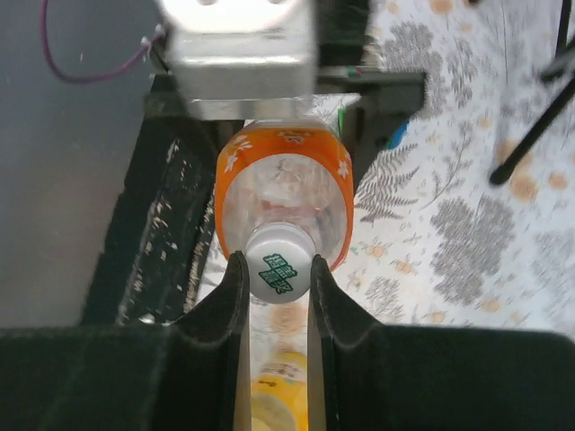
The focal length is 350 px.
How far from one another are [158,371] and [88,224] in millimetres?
498

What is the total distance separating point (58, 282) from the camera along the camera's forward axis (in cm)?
44.4

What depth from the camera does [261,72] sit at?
0.097 meters

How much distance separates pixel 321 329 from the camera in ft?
0.249

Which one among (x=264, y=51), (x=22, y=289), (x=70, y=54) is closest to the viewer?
(x=264, y=51)

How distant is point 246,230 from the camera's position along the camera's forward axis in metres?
0.179

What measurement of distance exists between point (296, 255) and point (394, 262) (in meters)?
0.290

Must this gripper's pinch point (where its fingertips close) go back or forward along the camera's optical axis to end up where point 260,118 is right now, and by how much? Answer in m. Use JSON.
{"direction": "back", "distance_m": 0.035}

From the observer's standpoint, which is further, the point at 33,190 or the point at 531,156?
the point at 33,190

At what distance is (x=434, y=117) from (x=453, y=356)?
0.465m

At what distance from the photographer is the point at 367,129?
18.1cm

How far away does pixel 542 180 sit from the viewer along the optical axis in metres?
0.403

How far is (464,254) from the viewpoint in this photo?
0.391m

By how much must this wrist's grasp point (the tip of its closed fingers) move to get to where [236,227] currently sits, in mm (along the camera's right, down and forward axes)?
(-25, -15, 34)

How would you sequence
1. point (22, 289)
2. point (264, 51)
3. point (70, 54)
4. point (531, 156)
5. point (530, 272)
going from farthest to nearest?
1. point (70, 54)
2. point (22, 289)
3. point (531, 156)
4. point (530, 272)
5. point (264, 51)

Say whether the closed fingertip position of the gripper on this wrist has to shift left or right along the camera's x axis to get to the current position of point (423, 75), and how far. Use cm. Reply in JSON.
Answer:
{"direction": "right", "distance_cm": 5.9}

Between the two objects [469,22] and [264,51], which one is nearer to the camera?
[264,51]

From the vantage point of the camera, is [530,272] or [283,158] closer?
[283,158]

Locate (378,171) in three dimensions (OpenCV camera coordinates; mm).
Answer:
(111, -58, 430)

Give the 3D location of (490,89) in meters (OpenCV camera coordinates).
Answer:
(0.256, -0.165, 0.442)

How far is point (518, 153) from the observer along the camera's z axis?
1.206 feet

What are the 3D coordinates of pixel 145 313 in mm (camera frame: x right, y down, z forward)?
(-171, 113, 422)

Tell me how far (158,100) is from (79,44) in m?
0.531

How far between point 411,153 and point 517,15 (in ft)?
0.814

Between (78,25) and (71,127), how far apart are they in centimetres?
18.8

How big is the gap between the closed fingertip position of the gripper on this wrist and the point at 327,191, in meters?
0.050

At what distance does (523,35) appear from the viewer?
1.500ft
